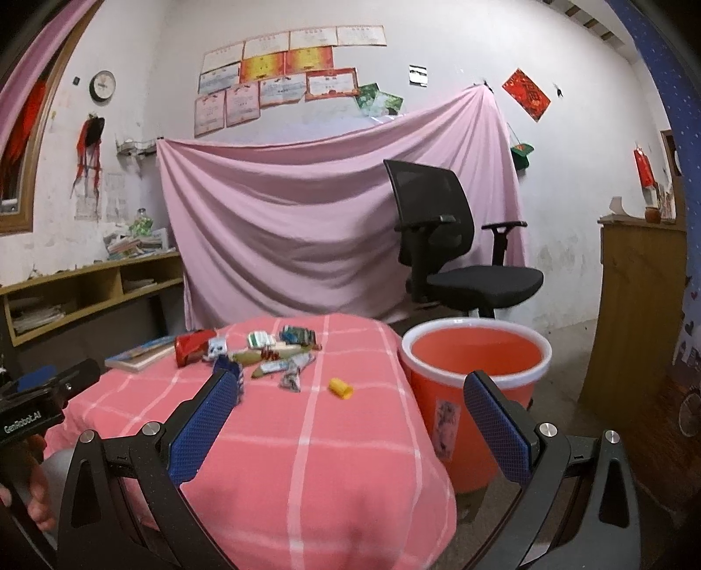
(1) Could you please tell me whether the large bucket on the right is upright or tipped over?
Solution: Upright
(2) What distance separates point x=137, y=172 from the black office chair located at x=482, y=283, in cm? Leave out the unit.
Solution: 187.1
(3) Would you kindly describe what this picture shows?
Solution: A room seen from between two gripper fingers, with small wrapped items on a pink checked cloth, an orange bucket, a black office chair, a pink sheet hung on the wall and certificates above it.
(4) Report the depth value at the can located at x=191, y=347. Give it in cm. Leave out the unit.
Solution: 36.3
